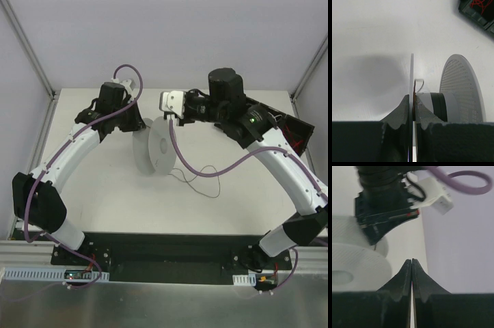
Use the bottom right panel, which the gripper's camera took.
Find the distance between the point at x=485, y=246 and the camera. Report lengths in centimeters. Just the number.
56.3
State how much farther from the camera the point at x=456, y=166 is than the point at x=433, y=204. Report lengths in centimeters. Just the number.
41.8
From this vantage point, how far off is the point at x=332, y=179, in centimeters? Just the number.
51.2
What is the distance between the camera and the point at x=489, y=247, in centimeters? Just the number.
55.1
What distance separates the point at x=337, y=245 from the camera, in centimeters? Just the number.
23.0
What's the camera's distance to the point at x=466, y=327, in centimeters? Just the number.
3.0
